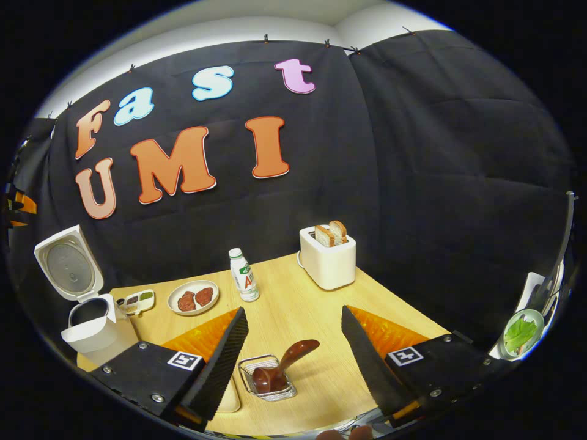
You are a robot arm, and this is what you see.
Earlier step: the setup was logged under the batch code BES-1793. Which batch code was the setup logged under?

BES-1793

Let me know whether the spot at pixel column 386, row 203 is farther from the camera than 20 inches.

yes

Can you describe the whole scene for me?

A fisheye view shows a light wooden table with several kitchen items on it, including a white toaster holding bread, a white bottle, a plate of brown food and a white appliance with its lid open. Behind it hangs a black cloth with large colourful letters, and the two jaws of a gripper reach in from the bottom of the view.

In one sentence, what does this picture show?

It shows a gripper's wide-angle view of a wooden table set with food and kitchen items in front of a black curtain decorated with letters.

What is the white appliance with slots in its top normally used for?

It is used for toasting slices of bread.

